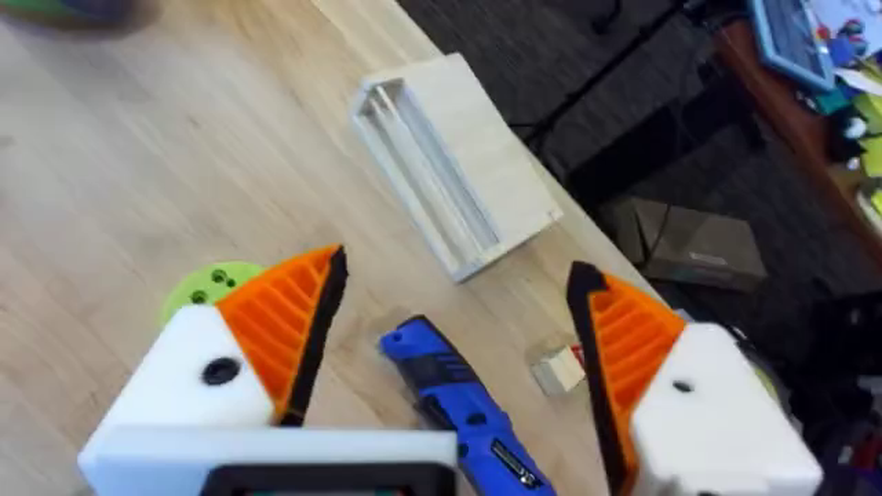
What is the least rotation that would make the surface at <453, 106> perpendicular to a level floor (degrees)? 90
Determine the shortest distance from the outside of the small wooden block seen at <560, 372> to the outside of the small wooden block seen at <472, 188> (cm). 9.6
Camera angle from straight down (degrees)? 33
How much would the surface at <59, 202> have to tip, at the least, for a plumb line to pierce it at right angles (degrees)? 0
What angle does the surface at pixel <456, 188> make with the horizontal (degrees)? 77
